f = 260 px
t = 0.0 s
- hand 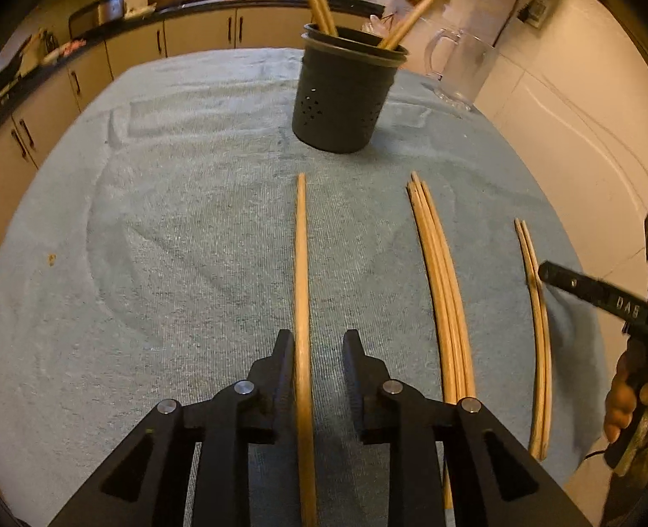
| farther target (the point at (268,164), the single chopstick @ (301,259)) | The point at (268,164) |
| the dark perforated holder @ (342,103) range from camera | 165 millimetres |
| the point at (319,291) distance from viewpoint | 144 millimetres |
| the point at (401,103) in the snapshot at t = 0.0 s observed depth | 294 millimetres |
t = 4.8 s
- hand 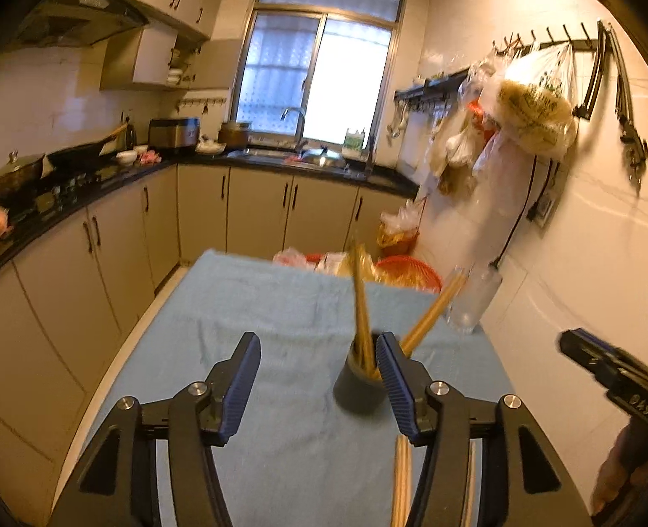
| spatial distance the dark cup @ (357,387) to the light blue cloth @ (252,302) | 264 millimetres |
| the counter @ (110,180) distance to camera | 792 millimetres |
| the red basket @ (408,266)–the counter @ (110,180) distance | 1336 millimetres |
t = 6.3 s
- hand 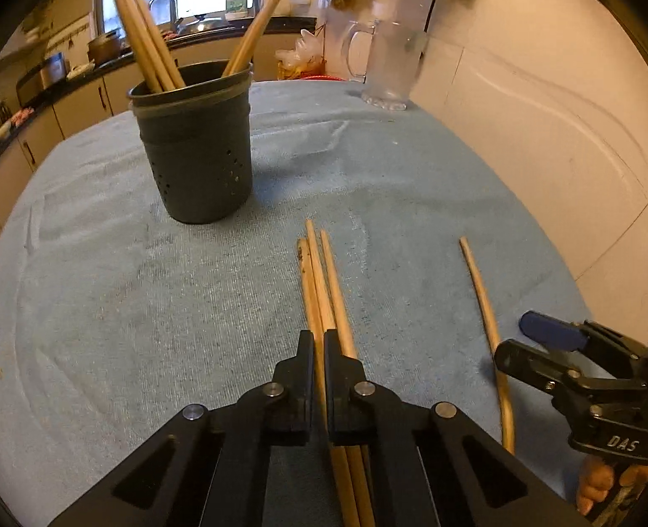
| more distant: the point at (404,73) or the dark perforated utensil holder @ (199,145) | The point at (404,73) |
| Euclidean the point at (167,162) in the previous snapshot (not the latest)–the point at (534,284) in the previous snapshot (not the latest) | 1678 millimetres |
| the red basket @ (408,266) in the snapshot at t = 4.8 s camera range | 1002 millimetres |
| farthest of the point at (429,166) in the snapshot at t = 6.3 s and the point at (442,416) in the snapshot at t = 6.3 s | The point at (429,166) in the snapshot at t = 6.3 s |
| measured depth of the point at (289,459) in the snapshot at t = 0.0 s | 97 millimetres |
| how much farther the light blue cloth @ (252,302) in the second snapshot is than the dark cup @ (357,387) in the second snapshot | 183 millimetres |
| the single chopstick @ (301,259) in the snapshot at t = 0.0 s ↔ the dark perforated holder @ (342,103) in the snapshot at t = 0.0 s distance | 120 millimetres |
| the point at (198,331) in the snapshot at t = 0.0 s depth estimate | 119 millimetres |
